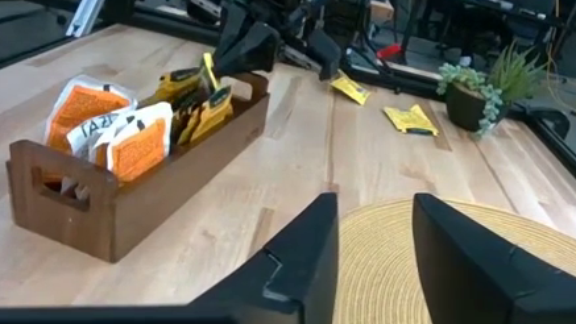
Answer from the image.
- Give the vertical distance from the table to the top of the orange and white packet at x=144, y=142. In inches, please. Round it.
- ~3 inches
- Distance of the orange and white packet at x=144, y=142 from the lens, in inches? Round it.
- ~11 inches
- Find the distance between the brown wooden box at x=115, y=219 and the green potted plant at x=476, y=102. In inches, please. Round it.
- ~20 inches
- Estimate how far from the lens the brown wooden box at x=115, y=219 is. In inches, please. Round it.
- ~10 inches
